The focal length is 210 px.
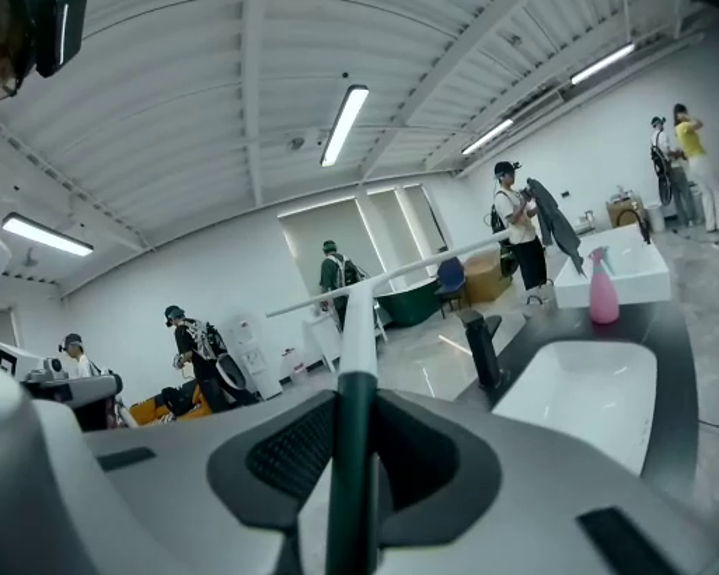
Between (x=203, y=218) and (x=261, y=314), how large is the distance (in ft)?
5.614

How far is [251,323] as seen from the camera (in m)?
2.945

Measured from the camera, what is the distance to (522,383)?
388 mm

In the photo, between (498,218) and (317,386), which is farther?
(317,386)

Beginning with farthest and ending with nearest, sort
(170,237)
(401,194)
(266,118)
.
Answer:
1. (401,194)
2. (170,237)
3. (266,118)

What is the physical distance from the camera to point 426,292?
334.7 centimetres

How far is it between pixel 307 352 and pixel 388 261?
2.161m

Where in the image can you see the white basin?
[582,393]

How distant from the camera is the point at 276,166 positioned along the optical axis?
2.504 metres

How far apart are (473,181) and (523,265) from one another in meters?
3.597

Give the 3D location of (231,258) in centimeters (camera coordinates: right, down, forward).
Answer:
(-196.7, -44.7, 294.9)

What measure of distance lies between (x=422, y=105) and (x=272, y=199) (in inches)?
97.45

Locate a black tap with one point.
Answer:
[482, 351]

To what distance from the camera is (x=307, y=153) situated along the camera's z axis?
8.301 ft

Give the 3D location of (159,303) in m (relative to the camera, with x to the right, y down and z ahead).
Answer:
(-3.066, 0.245, 2.494)

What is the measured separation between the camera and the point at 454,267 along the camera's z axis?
2959 mm

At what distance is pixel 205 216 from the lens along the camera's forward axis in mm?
2639

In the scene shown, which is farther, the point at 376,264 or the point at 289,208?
the point at 376,264

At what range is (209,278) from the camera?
2806mm
